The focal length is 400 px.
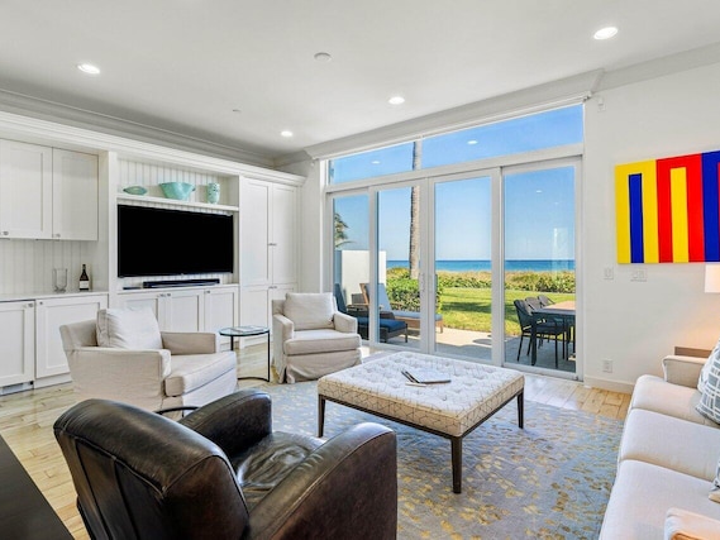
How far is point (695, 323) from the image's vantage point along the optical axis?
10.5 ft

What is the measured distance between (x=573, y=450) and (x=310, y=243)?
439cm

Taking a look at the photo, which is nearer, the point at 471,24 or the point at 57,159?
the point at 471,24

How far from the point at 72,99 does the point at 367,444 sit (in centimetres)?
462

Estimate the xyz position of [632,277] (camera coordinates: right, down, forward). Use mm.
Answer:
(2366, 66, 3487)

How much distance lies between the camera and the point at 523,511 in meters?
1.90

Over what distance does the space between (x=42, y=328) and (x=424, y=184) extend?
13.8 feet

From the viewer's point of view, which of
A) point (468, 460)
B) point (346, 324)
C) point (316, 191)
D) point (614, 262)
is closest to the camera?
point (468, 460)

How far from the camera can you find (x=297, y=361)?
3898 millimetres

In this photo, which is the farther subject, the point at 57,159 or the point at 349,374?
the point at 57,159

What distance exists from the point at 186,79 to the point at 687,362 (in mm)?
4369

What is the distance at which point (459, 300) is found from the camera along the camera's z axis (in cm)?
467

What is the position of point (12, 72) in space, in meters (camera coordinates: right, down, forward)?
(-2.99, -1.70, 3.51)

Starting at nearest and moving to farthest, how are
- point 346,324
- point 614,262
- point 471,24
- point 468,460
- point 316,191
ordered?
point 468,460 < point 471,24 < point 614,262 < point 346,324 < point 316,191

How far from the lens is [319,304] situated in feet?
14.8

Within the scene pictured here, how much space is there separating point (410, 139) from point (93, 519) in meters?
4.67

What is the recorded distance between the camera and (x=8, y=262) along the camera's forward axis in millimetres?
3933

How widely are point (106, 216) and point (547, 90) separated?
15.0 feet

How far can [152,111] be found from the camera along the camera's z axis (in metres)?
4.43

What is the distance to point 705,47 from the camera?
3103 mm

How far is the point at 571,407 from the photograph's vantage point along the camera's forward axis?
3.21 m

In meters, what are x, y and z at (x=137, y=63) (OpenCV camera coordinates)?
(-1.85, -1.72, 3.38)
